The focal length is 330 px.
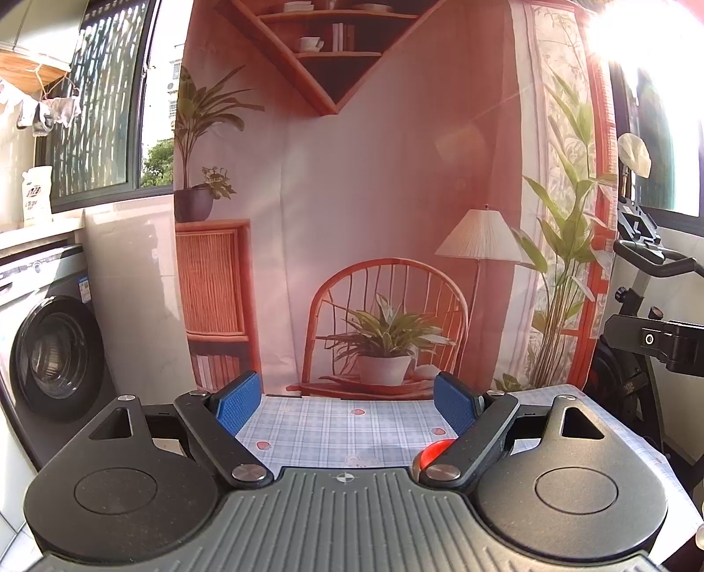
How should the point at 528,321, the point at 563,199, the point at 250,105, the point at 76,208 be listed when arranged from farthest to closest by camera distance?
the point at 76,208
the point at 528,321
the point at 563,199
the point at 250,105

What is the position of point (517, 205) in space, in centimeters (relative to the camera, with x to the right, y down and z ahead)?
(42.5, -22.6, 70.8)

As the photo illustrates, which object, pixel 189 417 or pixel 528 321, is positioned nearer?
pixel 189 417

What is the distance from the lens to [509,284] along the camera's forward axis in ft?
2.53

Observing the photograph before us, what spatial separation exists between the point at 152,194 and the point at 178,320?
50.5 centimetres

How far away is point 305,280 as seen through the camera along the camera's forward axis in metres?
0.76

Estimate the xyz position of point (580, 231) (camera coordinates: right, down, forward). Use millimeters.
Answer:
(652, -183, 728)

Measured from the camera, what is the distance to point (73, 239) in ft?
3.32

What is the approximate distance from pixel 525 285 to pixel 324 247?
1.735ft

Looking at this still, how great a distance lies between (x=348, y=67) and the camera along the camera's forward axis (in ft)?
2.01

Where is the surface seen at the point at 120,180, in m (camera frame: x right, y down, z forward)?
(-0.979, -0.513, 1.124)

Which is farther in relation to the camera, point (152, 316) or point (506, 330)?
point (152, 316)

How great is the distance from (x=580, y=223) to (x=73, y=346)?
72.45 inches

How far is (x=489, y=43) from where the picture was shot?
579 mm

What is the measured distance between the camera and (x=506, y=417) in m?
0.08

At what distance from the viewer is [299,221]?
720mm

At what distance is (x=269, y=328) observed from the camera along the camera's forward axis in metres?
0.80

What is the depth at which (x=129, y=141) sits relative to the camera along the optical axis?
1063 mm

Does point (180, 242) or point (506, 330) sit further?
point (506, 330)

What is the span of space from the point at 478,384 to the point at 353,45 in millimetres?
947

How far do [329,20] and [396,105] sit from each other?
281mm

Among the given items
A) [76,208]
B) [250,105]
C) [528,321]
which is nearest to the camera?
[250,105]

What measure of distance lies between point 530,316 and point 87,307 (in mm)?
1561
